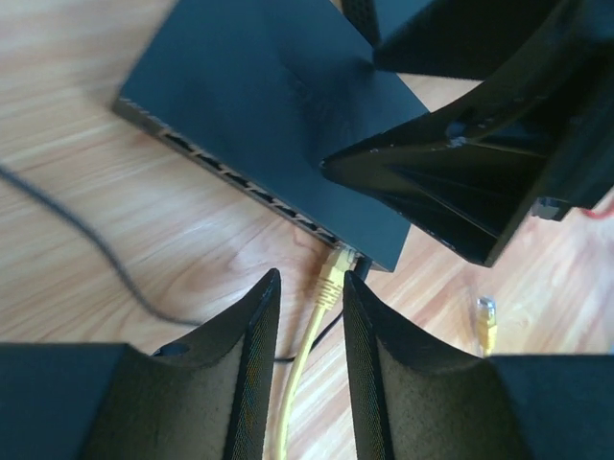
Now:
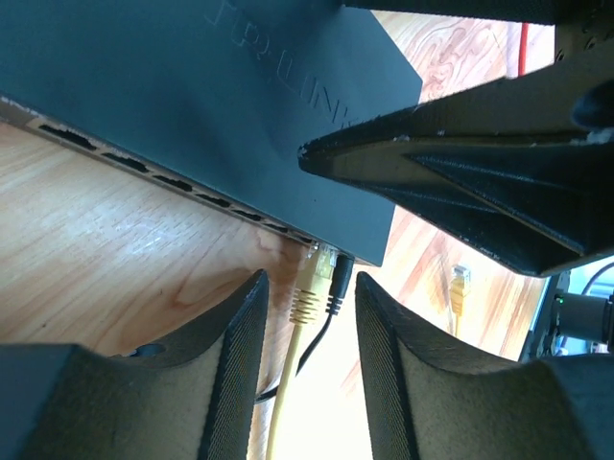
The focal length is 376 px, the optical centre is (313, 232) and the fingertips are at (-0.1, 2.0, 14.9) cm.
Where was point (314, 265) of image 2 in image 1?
[335, 260]
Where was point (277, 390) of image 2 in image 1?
[295, 356]
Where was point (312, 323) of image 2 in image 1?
[329, 306]
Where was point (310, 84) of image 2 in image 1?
[340, 124]
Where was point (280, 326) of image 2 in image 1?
[306, 308]
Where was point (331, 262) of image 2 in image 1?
[349, 259]
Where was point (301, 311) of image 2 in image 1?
[321, 295]
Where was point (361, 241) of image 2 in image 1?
[377, 247]
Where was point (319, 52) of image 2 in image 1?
[350, 102]
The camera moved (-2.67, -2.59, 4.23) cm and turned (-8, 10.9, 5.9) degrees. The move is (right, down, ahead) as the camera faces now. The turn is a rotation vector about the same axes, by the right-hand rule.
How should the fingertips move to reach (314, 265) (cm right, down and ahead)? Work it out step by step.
Match in image 1: (335, 260)
Lens distortion: small
Without the rotation = (335, 260) rotated by (8, -10.9, -5.9) degrees = (263, 209)
Parallax in y = 209 - 265 = -56 px
Pixels from centre = 209 - 232 = -23 px
Depth = (focal length * move down - pixels from centre * move ahead) / parallax = (376 * (-2.59) - (-23) * 4.23) / (-56) = (-973.84 - (-97.29)) / (-56) = -876.55 / (-56) = 15.7 cm
Right of the camera = (x - centre x) * depth / focal length = (314 - 313) * 15.7 / 376 = 0.0 cm
Down from the camera = (y - centre y) * depth / focal length = (265 - 232) * 15.7 / 376 = 1.4 cm
Offset = (right, down, depth) - fingertips = (0.0, 1.4, 15.7) - (-0.1, 2.0, 14.9) = (0.1, -0.6, 0.8) cm
Is that point where the fingertips would close? maybe
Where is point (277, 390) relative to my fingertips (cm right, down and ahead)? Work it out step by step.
Match in image 1: (295, 356)
Lens distortion: small
Without the rotation = (295, 356) rotated by (8, -10.9, -5.9) degrees = (234, 307)
Parallax in y = 307 - 390 = -83 px
Pixels from centre = 307 - 232 = 75 px
Depth = (focal length * move down - pixels from centre * move ahead) / parallax = (376 * (-2.59) - 75 * 4.23) / (-83) = (-973.84 - 317.25) / (-83) = -1291.09 / (-83) = 15.6 cm
Right of the camera = (x - centre x) * depth / focal length = (277 - 313) * 15.6 / 376 = -1.5 cm
Down from the camera = (y - centre y) * depth / focal length = (390 - 232) * 15.6 / 376 = 6.6 cm
Offset = (right, down, depth) - fingertips = (-1.5, 6.6, 15.6) - (-0.1, 2.0, 14.9) = (-1.4, 4.6, 0.7) cm
Is that point where the fingertips would close? no
